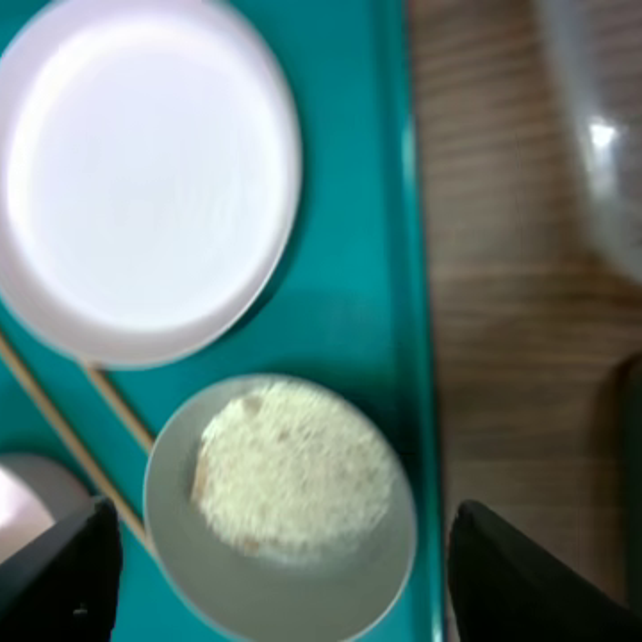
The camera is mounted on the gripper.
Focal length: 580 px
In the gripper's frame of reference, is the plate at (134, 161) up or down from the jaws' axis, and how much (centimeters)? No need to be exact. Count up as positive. 2
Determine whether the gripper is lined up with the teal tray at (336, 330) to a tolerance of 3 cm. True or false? False
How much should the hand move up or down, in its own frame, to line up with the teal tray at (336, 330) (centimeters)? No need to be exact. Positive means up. -5
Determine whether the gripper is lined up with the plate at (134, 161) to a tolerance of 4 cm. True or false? False
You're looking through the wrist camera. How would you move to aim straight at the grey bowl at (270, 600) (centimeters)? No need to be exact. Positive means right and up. -1, -16
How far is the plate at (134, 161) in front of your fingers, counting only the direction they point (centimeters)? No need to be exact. 23
